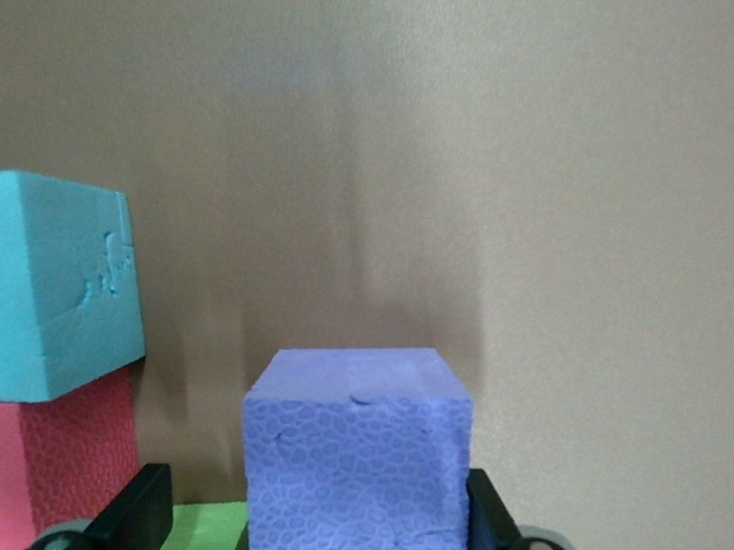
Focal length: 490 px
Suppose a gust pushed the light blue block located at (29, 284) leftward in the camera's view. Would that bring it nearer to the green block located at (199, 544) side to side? no
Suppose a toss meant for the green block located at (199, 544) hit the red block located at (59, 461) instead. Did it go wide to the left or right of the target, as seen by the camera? left
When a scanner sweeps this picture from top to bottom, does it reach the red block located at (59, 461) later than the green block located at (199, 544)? no
